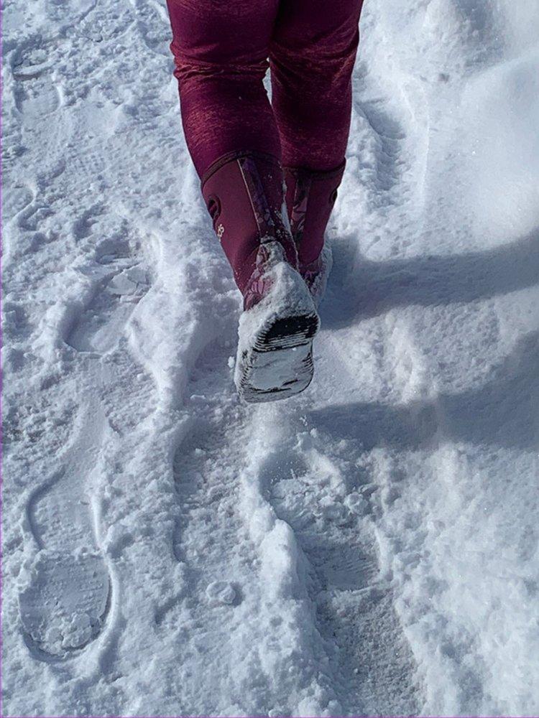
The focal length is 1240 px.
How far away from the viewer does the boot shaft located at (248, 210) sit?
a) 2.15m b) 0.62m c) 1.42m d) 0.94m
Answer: c
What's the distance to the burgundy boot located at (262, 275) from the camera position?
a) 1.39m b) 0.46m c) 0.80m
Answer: a
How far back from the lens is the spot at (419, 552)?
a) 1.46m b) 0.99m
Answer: a
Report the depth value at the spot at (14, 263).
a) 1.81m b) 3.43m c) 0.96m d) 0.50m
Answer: a
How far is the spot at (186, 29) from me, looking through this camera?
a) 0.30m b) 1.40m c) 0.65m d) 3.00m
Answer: b
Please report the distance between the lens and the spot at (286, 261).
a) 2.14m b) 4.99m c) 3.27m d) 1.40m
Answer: d
